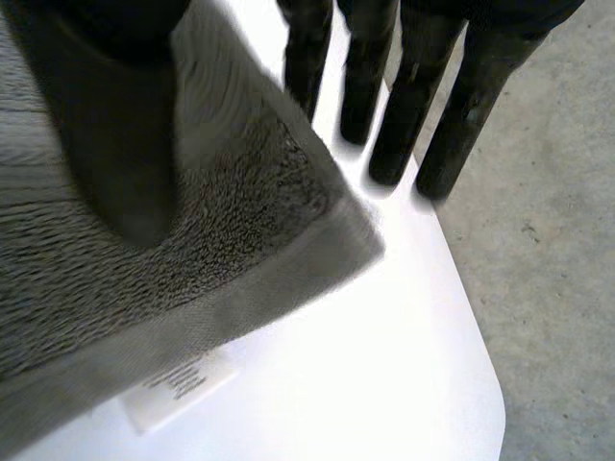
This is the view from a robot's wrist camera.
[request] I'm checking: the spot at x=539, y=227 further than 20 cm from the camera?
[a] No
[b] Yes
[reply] b
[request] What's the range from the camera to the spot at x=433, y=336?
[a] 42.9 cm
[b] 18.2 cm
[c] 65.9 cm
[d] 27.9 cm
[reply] a
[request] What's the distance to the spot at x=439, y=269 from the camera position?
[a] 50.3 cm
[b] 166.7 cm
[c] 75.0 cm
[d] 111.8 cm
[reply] a
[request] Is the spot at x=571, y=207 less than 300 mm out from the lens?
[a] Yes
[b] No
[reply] b
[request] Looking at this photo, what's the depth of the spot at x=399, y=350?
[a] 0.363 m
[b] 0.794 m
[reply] a
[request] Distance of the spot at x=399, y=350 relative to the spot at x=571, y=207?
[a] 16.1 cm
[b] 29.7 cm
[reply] b
